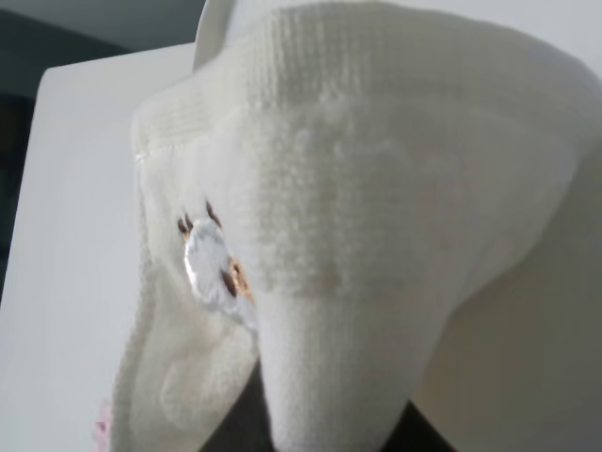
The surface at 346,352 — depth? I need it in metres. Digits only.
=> 0.086
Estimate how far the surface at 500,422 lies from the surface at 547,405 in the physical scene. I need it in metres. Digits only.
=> 0.016
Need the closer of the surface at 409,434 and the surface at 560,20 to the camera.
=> surface at 409,434
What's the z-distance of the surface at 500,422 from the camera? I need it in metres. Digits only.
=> 0.168
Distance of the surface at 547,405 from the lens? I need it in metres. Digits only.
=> 0.159
